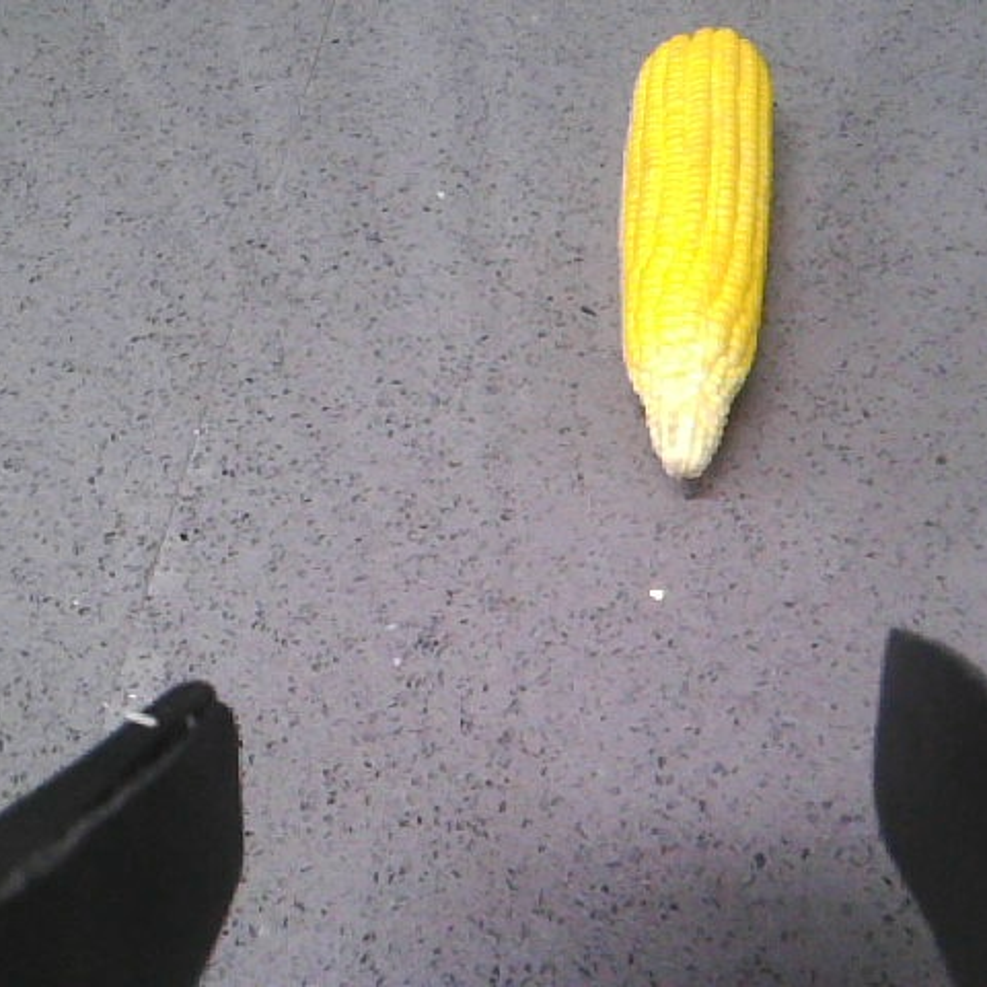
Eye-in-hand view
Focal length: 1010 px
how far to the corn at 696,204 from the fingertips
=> 9.3 in.
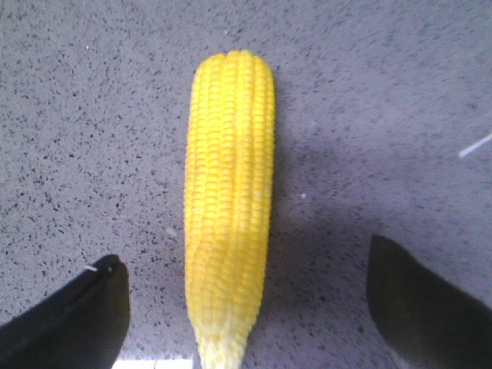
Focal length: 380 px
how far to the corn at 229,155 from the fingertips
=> 3.7 in.
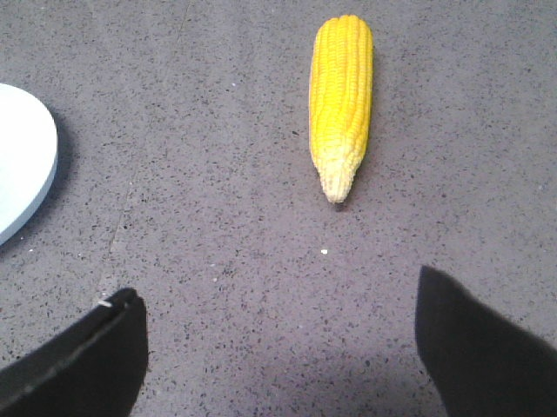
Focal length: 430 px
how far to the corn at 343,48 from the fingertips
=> 11.0 in.
